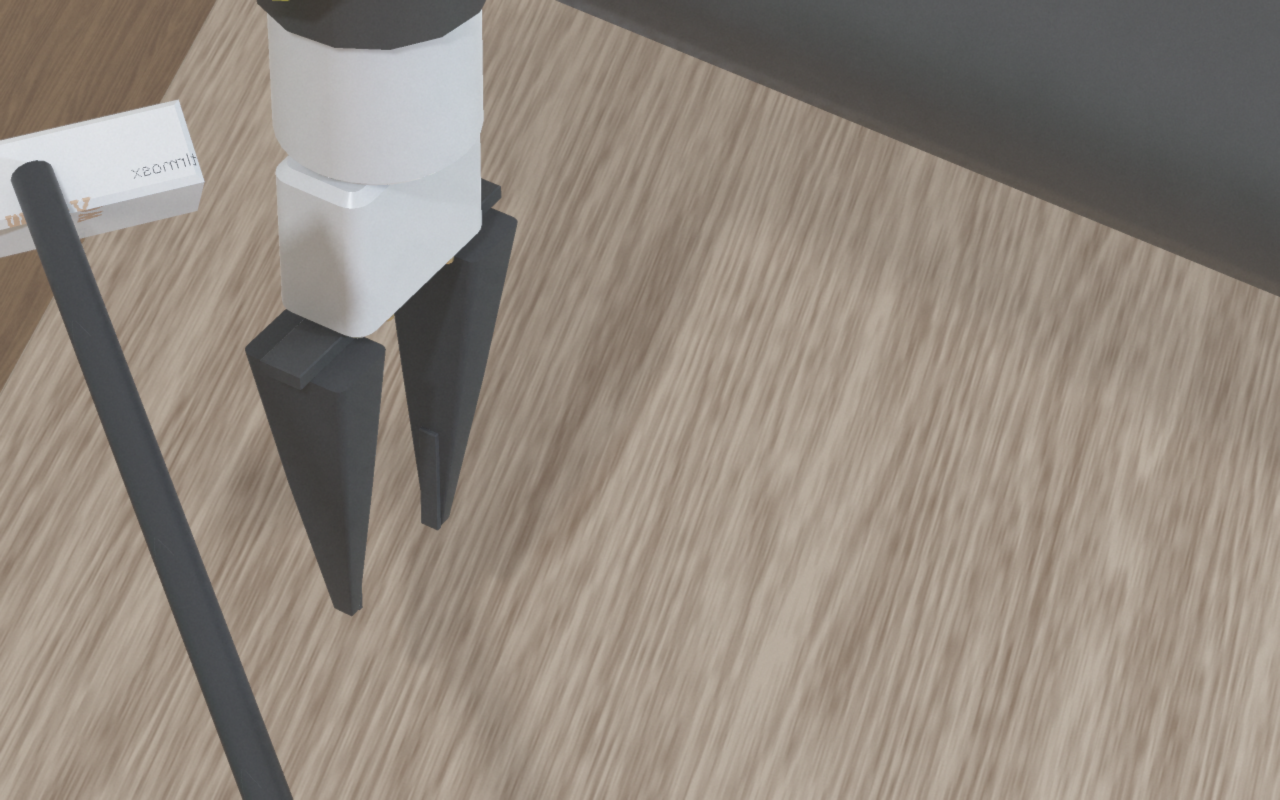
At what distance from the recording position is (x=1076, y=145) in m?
1.203

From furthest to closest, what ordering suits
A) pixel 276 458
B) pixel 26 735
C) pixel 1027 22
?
pixel 276 458, pixel 26 735, pixel 1027 22

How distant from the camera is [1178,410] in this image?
191.4 cm

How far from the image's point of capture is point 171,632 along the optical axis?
5.998 feet

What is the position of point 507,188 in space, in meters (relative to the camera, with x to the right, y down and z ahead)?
(-0.054, -0.086, 2.042)

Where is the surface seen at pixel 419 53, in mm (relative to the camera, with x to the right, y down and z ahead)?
(-67, -105, 1521)

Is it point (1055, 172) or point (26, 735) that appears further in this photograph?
point (26, 735)

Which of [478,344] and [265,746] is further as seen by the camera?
[478,344]

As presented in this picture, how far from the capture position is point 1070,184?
121.6cm

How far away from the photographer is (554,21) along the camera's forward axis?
213.8cm

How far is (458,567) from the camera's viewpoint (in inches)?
72.95

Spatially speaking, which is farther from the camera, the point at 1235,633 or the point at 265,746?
the point at 1235,633

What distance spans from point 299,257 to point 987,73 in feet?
1.320

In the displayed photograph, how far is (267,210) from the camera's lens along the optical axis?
2.035 m

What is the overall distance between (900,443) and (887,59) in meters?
0.657

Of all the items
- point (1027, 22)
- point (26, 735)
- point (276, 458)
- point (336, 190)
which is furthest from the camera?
point (276, 458)

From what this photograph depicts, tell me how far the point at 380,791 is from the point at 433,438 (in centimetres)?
14.4

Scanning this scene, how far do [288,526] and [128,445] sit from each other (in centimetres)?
58.0

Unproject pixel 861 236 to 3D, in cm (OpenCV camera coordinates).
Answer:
(8.9, -6.5, 200.9)

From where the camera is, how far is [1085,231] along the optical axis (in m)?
2.007

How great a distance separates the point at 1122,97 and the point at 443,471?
0.551m

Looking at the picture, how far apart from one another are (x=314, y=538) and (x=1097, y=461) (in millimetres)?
366

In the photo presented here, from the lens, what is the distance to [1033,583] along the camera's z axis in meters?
1.836
